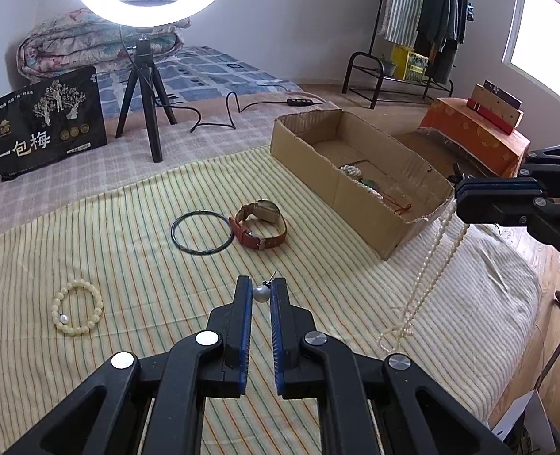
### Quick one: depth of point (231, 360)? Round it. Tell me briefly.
0.07 m from the camera.

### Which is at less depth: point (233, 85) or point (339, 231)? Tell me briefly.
Going with point (339, 231).

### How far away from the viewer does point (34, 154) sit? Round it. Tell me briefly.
The depth is 0.30 m.

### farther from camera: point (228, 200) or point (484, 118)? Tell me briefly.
Point (484, 118) is further away.

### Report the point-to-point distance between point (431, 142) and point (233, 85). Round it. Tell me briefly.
Looks like 1.39 m.

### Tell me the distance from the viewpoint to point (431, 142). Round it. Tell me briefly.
Looks like 1.53 m.

